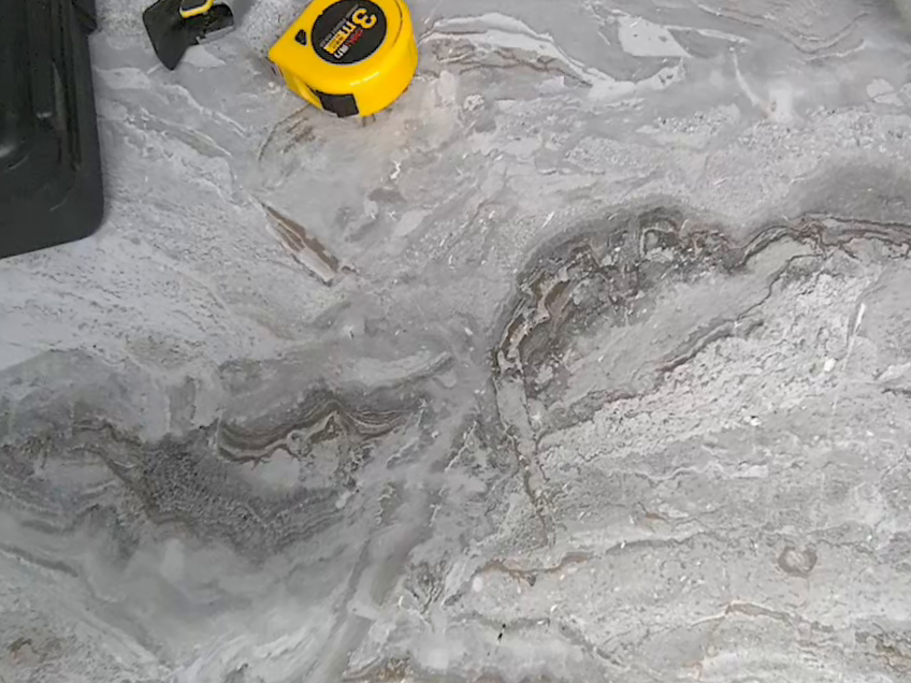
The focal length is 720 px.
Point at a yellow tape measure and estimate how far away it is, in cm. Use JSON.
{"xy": [341, 55], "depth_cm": 32.5}
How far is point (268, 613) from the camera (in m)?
0.29
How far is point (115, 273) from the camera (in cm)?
33.2
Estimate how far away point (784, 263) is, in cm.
31.3
